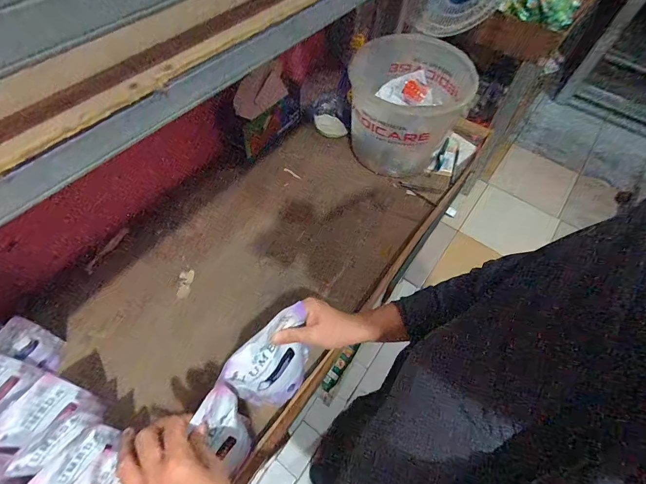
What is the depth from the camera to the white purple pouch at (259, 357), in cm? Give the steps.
Opposite edges: (218, 381), (303, 305)
True span across the line of sight ≈ 15.6 cm
Span in the image = √((303 − 218)² + (381 − 305)²) = 114 px
Focal length ≈ 330 px
Distance = focal length × true span ÷ span in the image = 330 × 15.6 ÷ 114 = 45.2 cm
